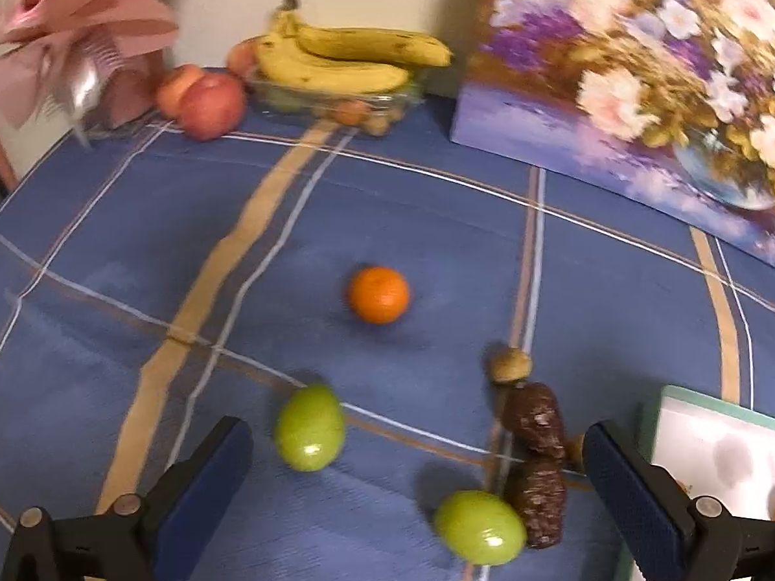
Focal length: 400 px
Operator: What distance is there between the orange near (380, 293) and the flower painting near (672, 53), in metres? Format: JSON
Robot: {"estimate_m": 0.350}
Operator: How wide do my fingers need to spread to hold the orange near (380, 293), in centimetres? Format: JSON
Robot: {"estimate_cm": 4.0}
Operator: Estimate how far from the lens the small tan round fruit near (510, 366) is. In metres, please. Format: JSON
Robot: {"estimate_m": 0.244}
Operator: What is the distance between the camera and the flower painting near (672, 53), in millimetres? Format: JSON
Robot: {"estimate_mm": 260}
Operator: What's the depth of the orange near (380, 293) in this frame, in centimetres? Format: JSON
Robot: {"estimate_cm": 25.1}
